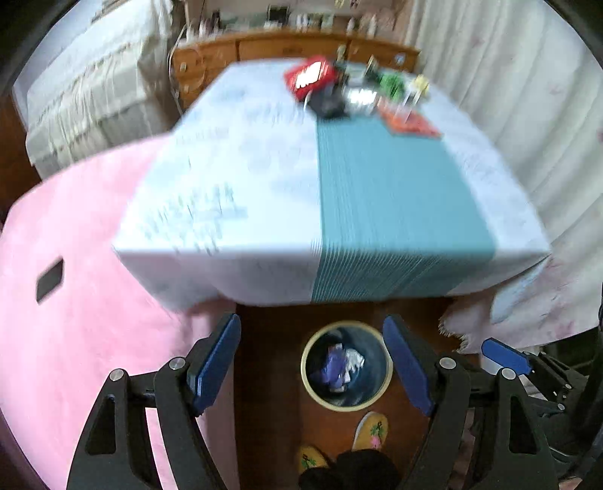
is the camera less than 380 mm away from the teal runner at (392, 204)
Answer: yes
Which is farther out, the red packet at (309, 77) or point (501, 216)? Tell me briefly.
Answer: Farther: the red packet at (309, 77)
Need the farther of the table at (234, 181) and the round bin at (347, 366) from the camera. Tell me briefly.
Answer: The round bin.
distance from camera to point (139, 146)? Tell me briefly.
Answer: Maybe 516 mm.
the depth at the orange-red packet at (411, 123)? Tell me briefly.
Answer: Depth: 328 mm.
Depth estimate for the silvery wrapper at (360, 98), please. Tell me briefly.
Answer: Looks like 332 mm.
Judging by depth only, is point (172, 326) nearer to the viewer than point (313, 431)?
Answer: yes
